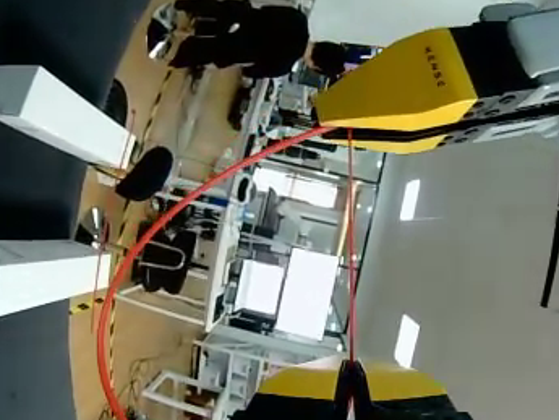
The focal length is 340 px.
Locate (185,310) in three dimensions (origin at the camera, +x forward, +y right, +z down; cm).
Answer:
(389.9, -116.8, 118.2)

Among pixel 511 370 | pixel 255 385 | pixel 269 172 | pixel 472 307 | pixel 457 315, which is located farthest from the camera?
pixel 269 172

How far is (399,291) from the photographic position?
428.6 centimetres

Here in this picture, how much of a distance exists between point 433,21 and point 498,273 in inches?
95.46

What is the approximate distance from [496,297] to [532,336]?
21.31 inches

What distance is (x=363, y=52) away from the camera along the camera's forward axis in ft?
7.892

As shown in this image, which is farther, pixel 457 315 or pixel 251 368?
pixel 251 368

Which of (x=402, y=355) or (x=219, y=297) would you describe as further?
(x=402, y=355)

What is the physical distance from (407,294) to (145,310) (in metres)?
3.031

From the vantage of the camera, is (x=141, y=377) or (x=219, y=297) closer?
(x=219, y=297)

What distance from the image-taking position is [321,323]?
228.6cm

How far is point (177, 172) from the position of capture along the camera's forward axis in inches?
110.14

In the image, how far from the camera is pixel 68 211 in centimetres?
56.2

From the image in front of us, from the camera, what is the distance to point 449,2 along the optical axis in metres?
2.345

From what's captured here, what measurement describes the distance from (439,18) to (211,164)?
2.883m

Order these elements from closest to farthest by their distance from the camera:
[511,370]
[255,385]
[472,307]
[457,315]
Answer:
[511,370], [472,307], [457,315], [255,385]

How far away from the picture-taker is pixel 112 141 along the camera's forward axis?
498 mm

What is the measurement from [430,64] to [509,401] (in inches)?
90.87

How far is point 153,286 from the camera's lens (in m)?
1.631

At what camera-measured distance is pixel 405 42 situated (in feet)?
0.294

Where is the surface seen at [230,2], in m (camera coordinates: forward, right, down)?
(1.606, -0.318, -1.111)

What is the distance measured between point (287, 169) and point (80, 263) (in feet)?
19.499

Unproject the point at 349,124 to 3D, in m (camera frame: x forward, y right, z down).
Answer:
(0.104, 0.021, -0.027)
